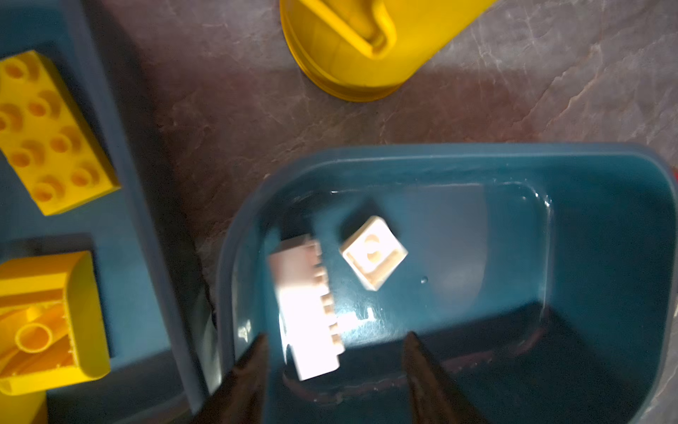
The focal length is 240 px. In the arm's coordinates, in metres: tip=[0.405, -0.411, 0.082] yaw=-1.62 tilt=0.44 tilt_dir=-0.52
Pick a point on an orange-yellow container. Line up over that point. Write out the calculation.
Orange-yellow container: at (361, 45)
Going straight down, the gripper lands at: (319, 302)
Offset right in the image ~ 0.010 m
Offset up in the image ~ 0.107 m
Image right, in the arm's axes = (cos(yaw), sin(yaw)) = (cos(-1.62), sin(-1.62)) = (-0.049, -0.999)
Image up, in the arm's axes = (-sin(yaw), cos(yaw)) = (0.999, -0.049)
Move = offset right * image right + offset up * image up = 0.010 * (-0.049, -0.999) + 0.107 * (0.999, -0.049) = (0.106, -0.015) m
Goal = tip + move = (0.405, -0.411) + (0.106, -0.015) = (0.511, -0.426) m
Length of the move = sqrt(0.106**2 + (-0.015)**2) = 0.107 m
Lined up to begin with (within 0.02 m)? 0.107 >= 0.02, so no
